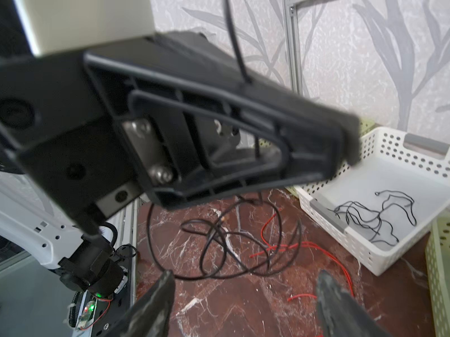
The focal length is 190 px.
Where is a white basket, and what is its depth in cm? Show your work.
Position in the image: (438, 181)
Opposite edges: (332, 236), (436, 141)
Apparent size = √((436 - 332)² + (236 - 141)²) = 141 px
Real size ≈ 29.9 cm
Depth = focal length · real size / apparent size = 190 · 29.9 / 141 = 40.3 cm
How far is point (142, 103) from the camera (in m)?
0.063
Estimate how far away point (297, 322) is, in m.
0.312
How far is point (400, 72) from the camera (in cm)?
44.7
